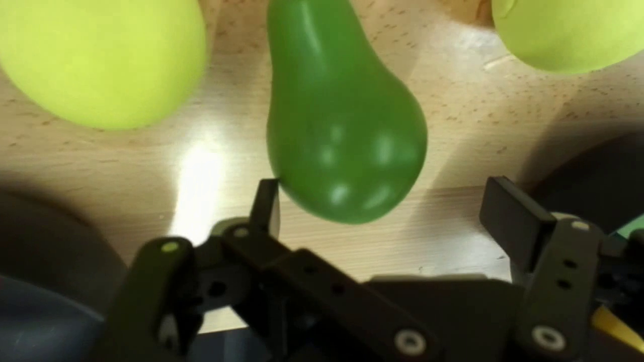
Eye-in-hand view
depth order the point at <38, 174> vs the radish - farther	Not in this picture.
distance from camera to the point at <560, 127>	20.2 centimeters.
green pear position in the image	<347, 125>
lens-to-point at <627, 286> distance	10.7 centimeters.
